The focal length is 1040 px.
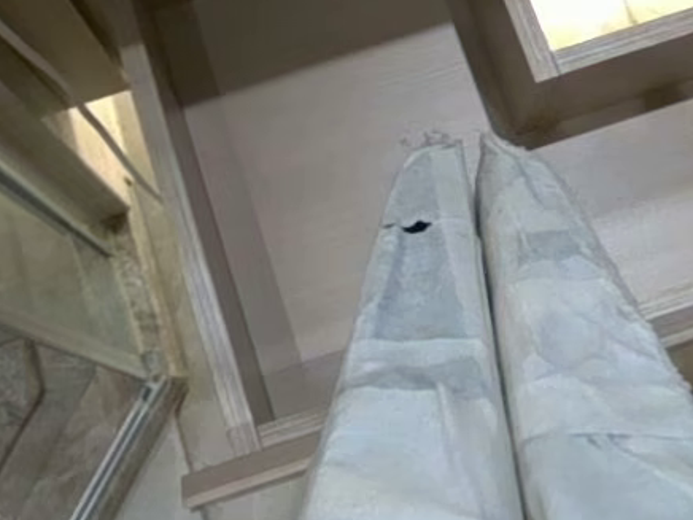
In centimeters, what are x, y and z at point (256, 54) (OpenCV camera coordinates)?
(-7.3, -16.6, 83.0)

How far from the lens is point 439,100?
2.687 ft

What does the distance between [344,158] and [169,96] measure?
0.144 metres

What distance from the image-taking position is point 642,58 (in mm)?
716

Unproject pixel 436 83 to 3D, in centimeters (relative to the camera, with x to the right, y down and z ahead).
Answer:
(7.2, -14.2, 82.2)

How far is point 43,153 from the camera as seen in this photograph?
2.752ft

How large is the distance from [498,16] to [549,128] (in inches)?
4.37

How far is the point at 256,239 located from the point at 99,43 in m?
0.197

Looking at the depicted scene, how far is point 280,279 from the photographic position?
0.796 metres

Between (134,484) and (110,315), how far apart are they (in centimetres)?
17.3

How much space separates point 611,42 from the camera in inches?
27.54

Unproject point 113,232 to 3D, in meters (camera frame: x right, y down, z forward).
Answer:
(-0.233, -0.027, 1.036)

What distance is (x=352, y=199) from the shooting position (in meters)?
0.806

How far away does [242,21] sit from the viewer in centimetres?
83.5

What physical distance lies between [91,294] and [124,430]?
14.9cm

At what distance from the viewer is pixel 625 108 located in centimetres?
81.0

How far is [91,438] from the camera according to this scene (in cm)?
100.5
